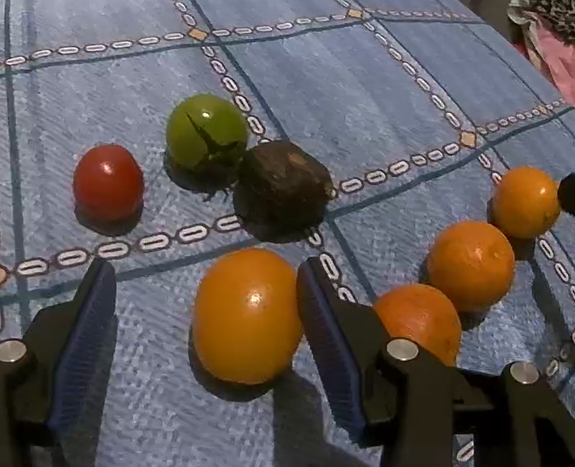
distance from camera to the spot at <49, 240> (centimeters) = 14.3
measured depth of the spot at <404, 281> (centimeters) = 17.9
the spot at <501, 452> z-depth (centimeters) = 6.5
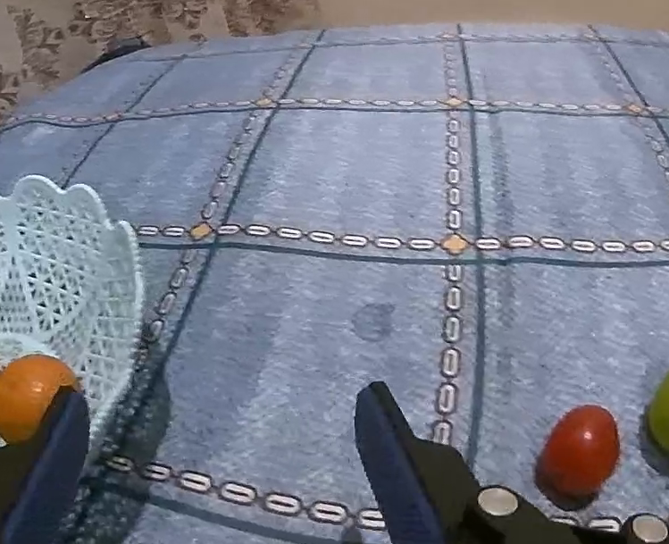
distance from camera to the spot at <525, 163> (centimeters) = 29.0
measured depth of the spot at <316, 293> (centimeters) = 24.3
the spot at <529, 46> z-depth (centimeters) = 40.2
